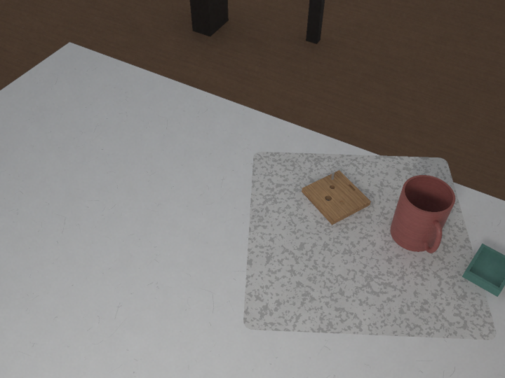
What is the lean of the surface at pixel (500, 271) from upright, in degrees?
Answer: 90
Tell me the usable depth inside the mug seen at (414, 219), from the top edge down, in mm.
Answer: 119
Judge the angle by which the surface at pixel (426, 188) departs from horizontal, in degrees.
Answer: 90
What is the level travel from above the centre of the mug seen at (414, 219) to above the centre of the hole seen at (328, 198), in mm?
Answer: 184
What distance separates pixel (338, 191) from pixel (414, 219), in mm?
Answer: 196
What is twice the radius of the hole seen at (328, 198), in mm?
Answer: 15
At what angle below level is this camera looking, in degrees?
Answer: 48
